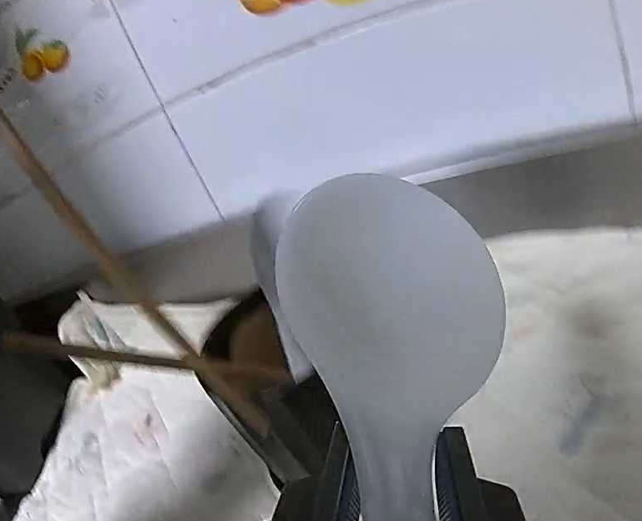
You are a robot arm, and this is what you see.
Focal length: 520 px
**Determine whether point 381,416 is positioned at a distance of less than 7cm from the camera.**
No.

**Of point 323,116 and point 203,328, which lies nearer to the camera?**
point 323,116

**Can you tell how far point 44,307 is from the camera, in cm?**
53.2

